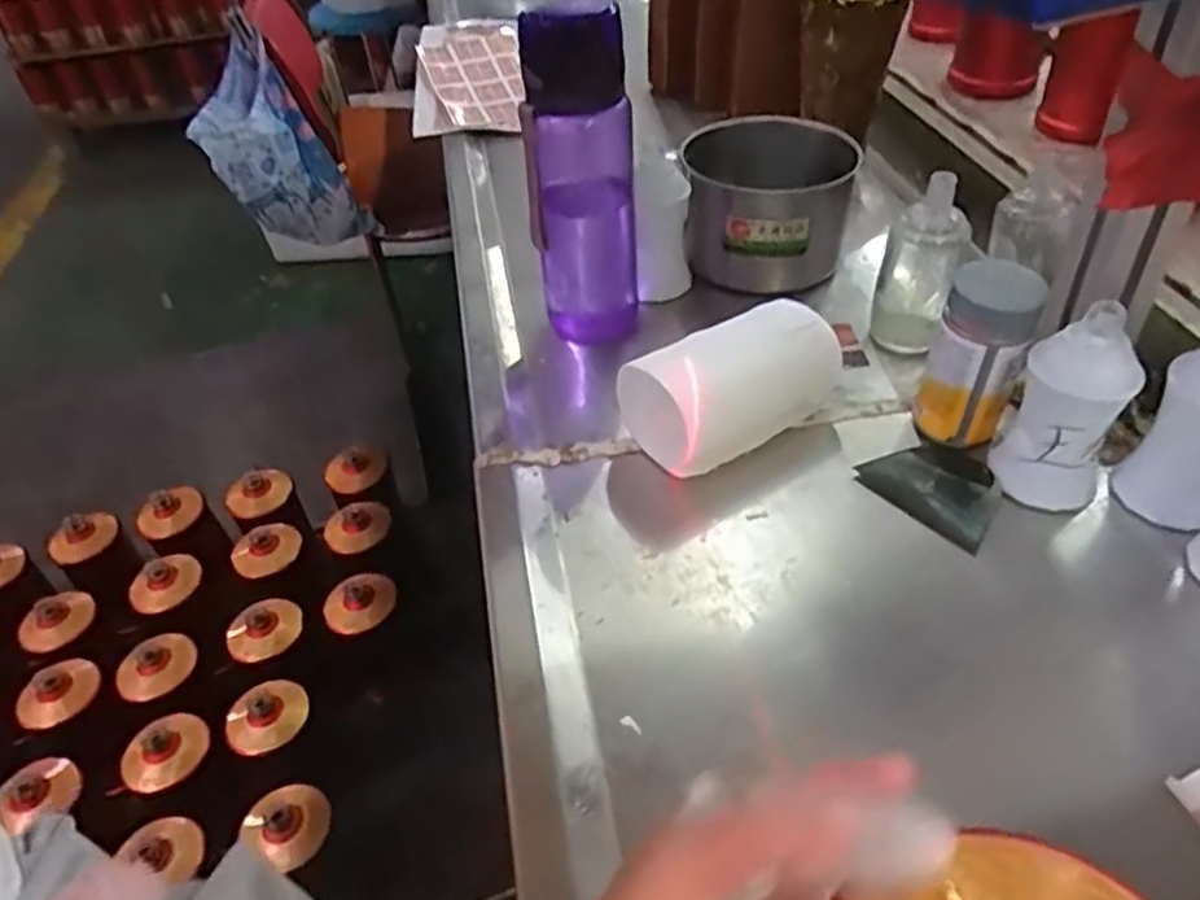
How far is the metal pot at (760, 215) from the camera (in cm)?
68.4
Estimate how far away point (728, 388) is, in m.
0.52
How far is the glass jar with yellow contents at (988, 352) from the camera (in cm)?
51.6
